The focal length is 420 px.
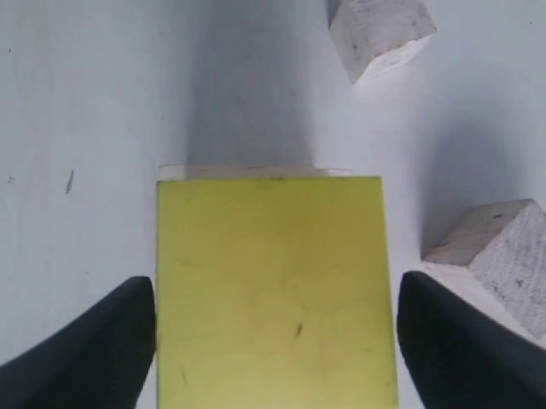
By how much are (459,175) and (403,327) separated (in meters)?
0.181

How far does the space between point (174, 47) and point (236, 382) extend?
8.53 inches

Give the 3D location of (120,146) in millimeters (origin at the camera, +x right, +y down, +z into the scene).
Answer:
(-91, -26, 255)

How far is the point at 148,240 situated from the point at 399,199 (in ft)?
0.510

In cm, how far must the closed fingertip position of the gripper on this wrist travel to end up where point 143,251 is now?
14.9

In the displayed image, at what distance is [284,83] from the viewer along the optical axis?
0.266m

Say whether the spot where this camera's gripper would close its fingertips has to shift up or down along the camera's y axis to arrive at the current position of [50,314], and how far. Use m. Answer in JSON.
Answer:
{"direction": "down", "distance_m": 0.038}

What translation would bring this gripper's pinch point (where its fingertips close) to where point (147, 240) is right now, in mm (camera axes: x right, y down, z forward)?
(-75, -3, 129)

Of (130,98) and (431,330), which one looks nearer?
(431,330)

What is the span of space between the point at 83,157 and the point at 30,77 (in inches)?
2.30

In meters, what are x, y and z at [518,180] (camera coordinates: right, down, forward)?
(0.158, -0.006, 0.271)

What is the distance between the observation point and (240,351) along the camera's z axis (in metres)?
0.106

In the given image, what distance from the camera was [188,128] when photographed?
0.259 metres

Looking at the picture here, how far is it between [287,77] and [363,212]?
173mm

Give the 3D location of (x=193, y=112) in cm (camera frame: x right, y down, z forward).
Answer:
(-4.8, -4.7, 26.0)

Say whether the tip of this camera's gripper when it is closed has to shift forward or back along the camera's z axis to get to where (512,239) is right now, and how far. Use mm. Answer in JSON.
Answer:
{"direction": "forward", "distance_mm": 92}

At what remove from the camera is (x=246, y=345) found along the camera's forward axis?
10.6cm

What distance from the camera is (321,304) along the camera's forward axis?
109 mm

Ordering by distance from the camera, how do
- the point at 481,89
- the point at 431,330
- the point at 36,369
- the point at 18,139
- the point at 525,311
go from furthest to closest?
1. the point at 481,89
2. the point at 18,139
3. the point at 525,311
4. the point at 431,330
5. the point at 36,369

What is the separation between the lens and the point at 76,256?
0.245 meters

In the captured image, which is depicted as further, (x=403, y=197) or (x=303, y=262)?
(x=403, y=197)

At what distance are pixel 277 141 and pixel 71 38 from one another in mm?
142

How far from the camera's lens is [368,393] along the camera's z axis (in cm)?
10.6

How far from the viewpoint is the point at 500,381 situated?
7.1cm

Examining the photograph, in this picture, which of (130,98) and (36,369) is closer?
(36,369)

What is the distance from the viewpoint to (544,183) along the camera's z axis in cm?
27.2

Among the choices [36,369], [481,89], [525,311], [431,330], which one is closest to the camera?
[36,369]
